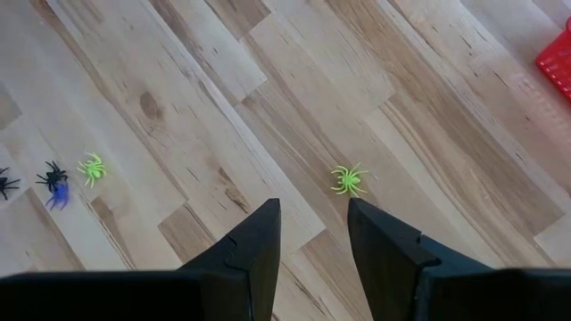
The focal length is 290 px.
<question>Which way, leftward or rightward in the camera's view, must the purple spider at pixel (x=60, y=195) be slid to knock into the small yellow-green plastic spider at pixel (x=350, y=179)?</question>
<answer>rightward</answer>
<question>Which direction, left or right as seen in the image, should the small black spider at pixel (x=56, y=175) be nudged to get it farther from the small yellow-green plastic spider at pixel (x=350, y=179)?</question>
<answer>left</answer>
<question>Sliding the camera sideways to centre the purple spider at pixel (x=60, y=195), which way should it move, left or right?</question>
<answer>left</answer>
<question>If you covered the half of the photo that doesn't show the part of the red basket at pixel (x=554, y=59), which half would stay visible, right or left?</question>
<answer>right</answer>
